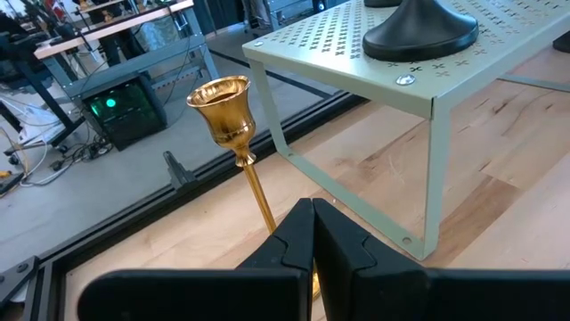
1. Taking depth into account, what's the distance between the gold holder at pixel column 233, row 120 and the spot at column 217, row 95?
1.7 centimeters
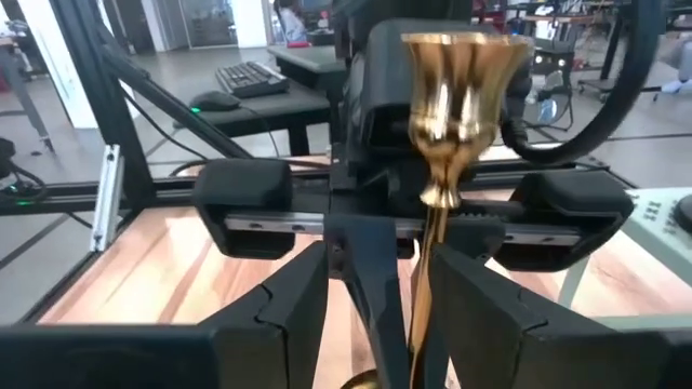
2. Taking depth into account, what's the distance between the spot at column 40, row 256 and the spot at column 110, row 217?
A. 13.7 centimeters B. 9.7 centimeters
B
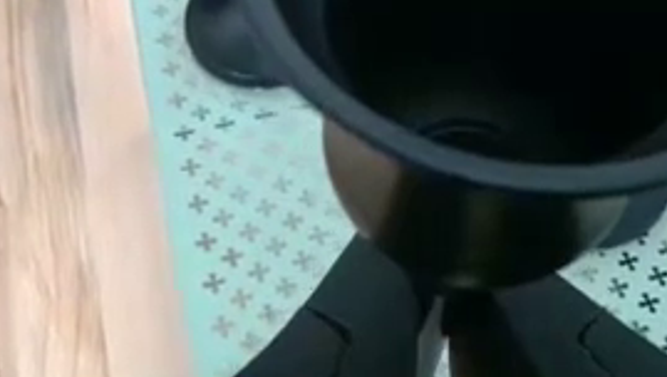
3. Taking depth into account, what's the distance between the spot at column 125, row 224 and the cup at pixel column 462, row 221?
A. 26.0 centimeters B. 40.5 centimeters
B
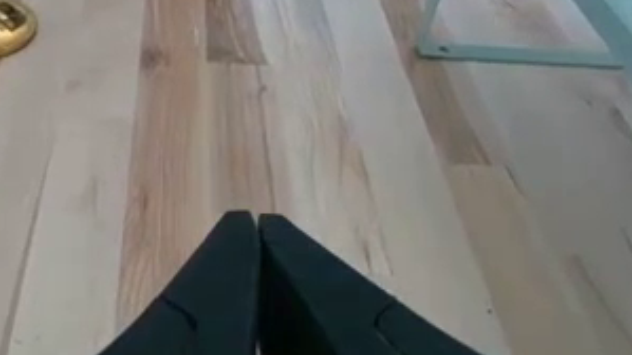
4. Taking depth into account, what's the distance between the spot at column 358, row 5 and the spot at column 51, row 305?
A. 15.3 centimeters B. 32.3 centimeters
B
